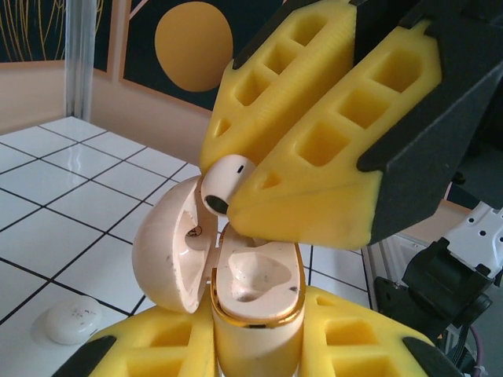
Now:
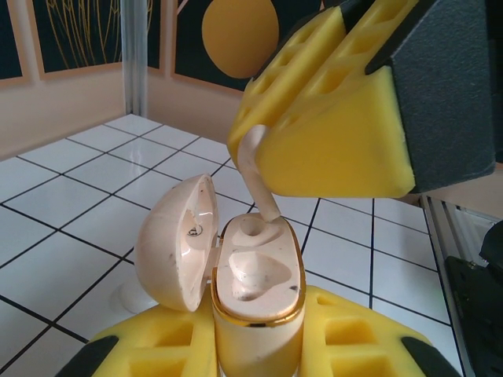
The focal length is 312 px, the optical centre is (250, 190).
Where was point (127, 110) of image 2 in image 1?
[68, 112]
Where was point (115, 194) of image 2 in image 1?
[47, 206]
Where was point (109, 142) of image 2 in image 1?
[44, 147]
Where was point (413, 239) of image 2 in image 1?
[346, 260]
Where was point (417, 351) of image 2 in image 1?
on the gripper
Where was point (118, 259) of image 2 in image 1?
[45, 281]
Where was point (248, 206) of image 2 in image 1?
hidden
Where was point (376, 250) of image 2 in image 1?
[313, 271]
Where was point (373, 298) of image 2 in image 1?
hidden
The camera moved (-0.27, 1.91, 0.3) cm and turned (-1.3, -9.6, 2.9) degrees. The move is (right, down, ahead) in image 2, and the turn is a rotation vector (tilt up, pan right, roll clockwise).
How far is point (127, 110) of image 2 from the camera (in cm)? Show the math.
Match in image 1: (68, 112)
Lens distortion: small
Without the rotation = (68, 112) rotated by (1.3, 9.6, -2.9) degrees = (128, 118)
Disparity in y = 118 - 110 = 8 px, too small to triangulate
Depth by eye: about 81.0 cm
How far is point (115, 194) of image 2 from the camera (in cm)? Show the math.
Match in image 1: (47, 206)
Lens distortion: small
Without the rotation = (47, 206) rotated by (1.3, 9.6, -2.9) degrees = (116, 206)
Disparity in y = 206 - 194 = 12 px
Pixels from centre = 206 - 190 = 16 px
Depth = (focal length * move down - pixels from centre * move ahead) / disparity = (312 * 1.91 - 16 * 0.3) / 12 = (595.92 - 4.8) / 12 = 591.12 / 12 = 49.3 cm
